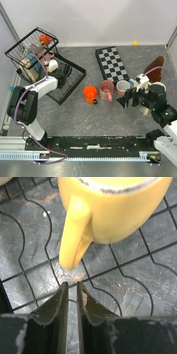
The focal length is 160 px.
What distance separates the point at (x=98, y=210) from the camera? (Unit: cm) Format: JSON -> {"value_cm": 9.2}
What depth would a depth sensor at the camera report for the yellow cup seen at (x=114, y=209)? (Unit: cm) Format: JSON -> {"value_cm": 9.1}
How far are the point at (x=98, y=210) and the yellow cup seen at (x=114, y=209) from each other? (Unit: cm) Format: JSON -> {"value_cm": 0.9}
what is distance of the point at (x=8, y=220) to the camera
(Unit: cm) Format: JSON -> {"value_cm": 20.9}
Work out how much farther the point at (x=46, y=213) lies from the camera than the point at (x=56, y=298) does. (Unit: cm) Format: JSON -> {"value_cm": 10.5}
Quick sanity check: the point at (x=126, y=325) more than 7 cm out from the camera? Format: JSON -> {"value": false}
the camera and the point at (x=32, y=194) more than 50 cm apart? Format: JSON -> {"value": false}
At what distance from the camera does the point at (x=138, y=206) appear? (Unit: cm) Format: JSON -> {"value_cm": 9.1}
